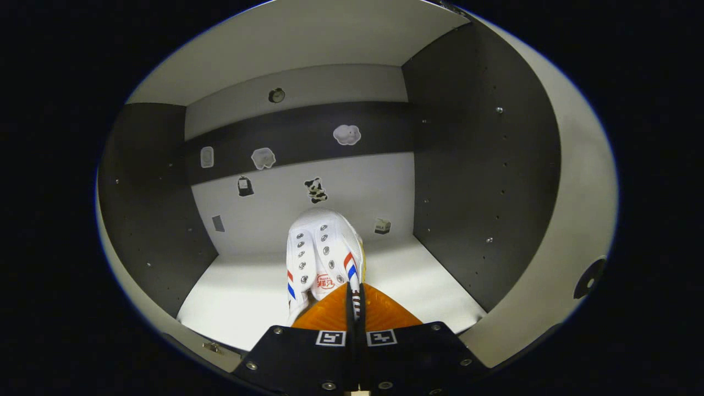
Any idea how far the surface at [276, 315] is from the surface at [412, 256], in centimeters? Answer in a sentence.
The direct distance between the surface at [276, 315] and the surface at [412, 256] works out to 26.9 cm.
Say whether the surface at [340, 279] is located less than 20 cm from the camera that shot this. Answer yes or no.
yes
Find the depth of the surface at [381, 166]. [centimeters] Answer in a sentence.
From where the picture was taken, the surface at [381, 166] is about 33.4 cm away.
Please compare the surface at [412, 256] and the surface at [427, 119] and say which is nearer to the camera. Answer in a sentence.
When the surface at [412, 256] and the surface at [427, 119] are compared by distance to the camera, the closer is the surface at [427, 119].
